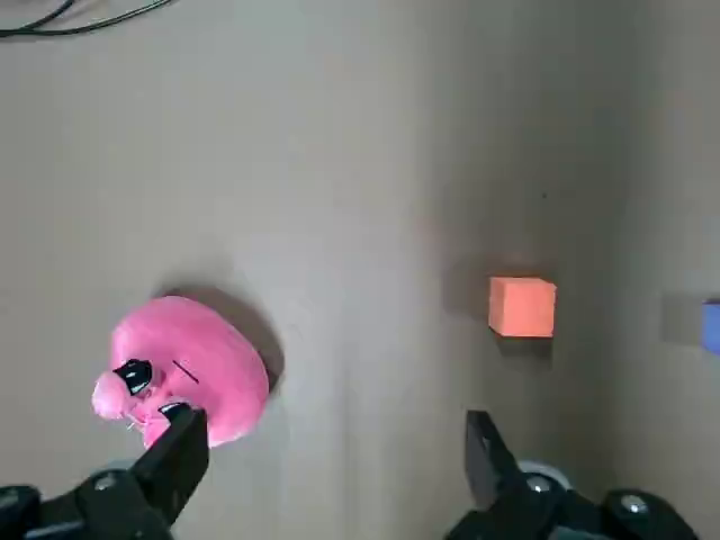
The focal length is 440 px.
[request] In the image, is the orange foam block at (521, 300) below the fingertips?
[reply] No.
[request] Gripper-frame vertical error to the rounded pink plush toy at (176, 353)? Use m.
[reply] It's 0.07 metres down.
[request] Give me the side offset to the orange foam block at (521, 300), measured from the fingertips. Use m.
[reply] Should be 0.19 metres to the right.
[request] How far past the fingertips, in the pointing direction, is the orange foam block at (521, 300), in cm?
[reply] Something like 35 centimetres.
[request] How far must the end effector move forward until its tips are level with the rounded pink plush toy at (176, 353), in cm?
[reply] Approximately 30 centimetres.
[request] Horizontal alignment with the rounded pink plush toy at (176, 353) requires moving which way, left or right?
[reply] Looks like left.
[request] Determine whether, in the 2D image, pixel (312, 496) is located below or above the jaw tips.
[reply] Pixel (312, 496) appears below the jaw tips in the 2D image.
